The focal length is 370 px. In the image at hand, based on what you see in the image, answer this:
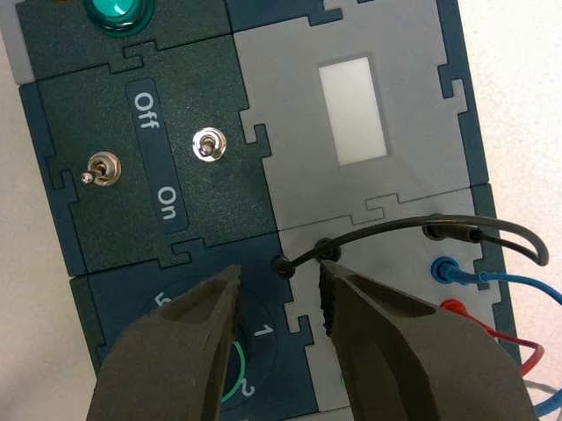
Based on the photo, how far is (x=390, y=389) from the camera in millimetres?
106

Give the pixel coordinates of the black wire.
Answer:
(409, 224)

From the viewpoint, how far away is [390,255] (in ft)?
0.634

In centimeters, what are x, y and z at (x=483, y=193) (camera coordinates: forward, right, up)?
(19.3, 10.2, 0.9)

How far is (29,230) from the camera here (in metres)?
0.267

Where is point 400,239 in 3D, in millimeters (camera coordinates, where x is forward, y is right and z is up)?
(193, 60, -15)

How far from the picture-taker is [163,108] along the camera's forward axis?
0.181m

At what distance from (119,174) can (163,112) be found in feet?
0.124

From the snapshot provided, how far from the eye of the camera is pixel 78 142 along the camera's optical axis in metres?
0.180

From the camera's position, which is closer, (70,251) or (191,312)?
(191,312)

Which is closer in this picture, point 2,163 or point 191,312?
point 191,312

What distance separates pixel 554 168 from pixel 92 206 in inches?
12.28

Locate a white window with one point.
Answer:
(352,109)

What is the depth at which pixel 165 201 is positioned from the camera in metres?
0.184

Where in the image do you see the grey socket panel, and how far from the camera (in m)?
(391, 273), 0.194 m

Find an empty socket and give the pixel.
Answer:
[327,253]

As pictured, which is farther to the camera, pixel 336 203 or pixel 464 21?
pixel 464 21

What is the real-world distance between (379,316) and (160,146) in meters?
0.136

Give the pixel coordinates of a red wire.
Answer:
(508,337)

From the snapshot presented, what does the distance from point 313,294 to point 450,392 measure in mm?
122

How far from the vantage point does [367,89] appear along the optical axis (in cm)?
18.6

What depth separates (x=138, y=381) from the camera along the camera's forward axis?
6.8 centimetres
